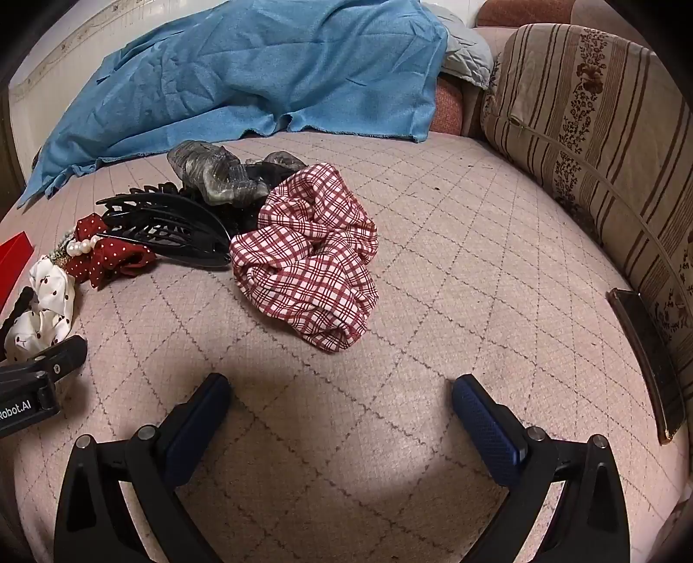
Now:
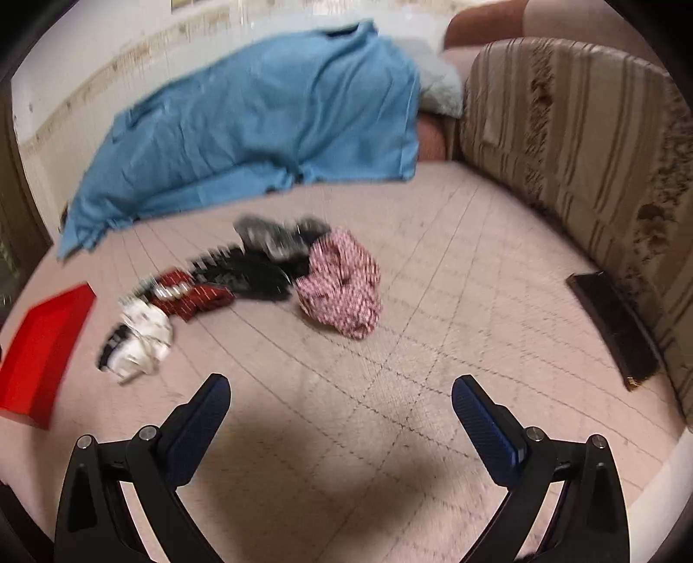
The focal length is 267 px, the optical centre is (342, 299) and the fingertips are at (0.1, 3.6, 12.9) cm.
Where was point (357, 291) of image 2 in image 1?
[336, 266]
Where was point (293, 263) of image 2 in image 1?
[240, 209]
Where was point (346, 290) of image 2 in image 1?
[317, 262]
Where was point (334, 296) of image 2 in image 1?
[293, 272]
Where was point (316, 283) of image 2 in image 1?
[265, 246]
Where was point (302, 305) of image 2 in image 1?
[238, 281]
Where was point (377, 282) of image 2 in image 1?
[371, 254]
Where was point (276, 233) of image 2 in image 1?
[219, 161]
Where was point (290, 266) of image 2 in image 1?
[236, 216]
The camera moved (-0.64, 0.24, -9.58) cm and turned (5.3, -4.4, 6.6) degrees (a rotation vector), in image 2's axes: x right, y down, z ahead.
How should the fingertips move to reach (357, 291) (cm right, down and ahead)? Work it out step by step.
In image 1: (336, 266)
Lens distortion: small
With the camera's turn undone = (336, 266) rotated by (-5.3, 4.4, -6.6) degrees = (354, 291)
Shift in x = 354 - 357 = -3 px, too small to triangulate
Estimated depth ≈ 21.1 cm
Right of the camera = (x - centre x) · depth / focal length = (357 - 342) · 21.1 / 267 = 1.2 cm
Down from the camera = (y - centre y) · depth / focal length = (291 - 299) · 21.1 / 267 = -0.6 cm
Offset = (right, down, depth) - fingertips = (1.2, -0.6, 21.1) - (0.1, 3.6, 12.9) = (1.1, -4.2, 8.2) cm
Between the fingers? no
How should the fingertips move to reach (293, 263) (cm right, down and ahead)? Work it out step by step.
In image 1: (240, 209)
Lens distortion: too large to triangulate
Estimated depth ≈ 24.5 cm
Right of the camera = (x - centre x) · depth / focal length = (293 - 342) · 24.5 / 267 = -4.5 cm
Down from the camera = (y - centre y) · depth / focal length = (263 - 299) · 24.5 / 267 = -3.3 cm
Offset = (right, down, depth) - fingertips = (-4.5, -3.3, 24.5) - (0.1, 3.6, 12.9) = (-4.6, -6.9, 11.6) cm
Between the fingers? no
